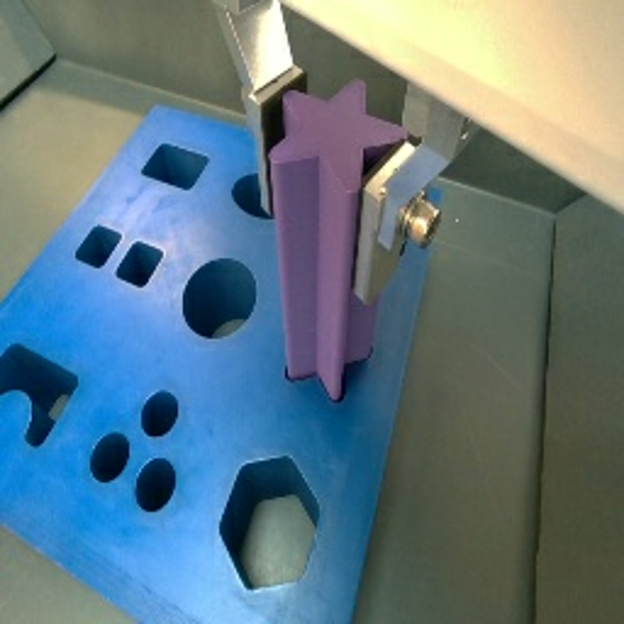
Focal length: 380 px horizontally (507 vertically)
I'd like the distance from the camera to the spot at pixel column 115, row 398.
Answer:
Its depth is about 0.193 m.
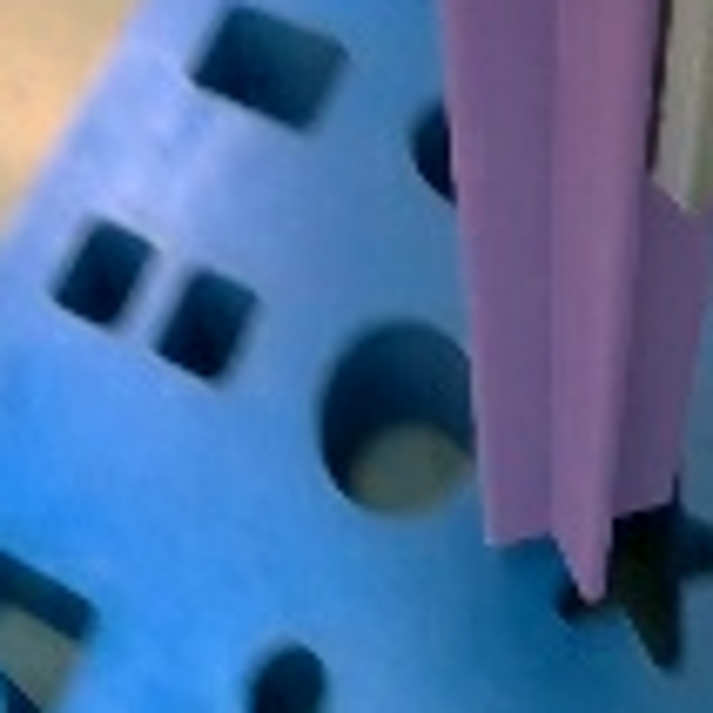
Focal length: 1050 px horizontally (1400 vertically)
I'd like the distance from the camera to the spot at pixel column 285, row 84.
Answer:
Its depth is about 0.353 m.
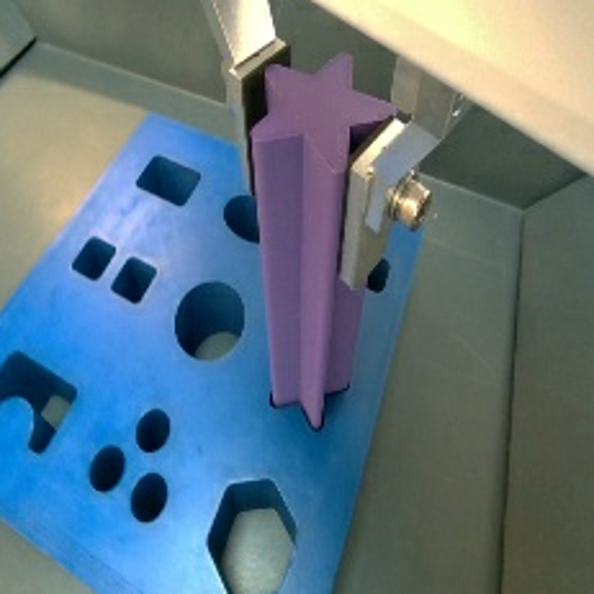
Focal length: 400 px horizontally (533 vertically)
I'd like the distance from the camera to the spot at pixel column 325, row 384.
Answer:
Its depth is about 0.202 m.
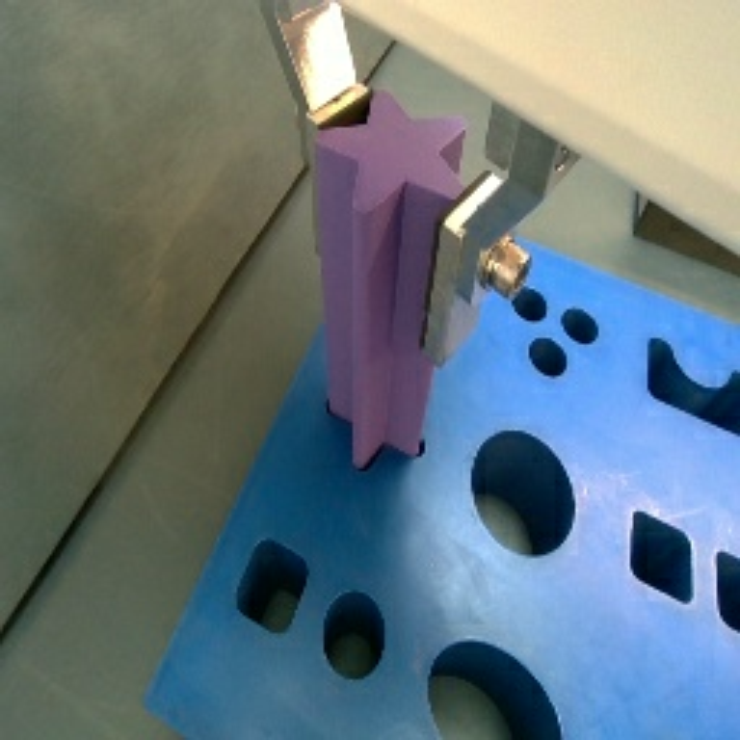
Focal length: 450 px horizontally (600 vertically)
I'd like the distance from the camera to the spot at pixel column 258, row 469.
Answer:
Its depth is about 0.181 m.
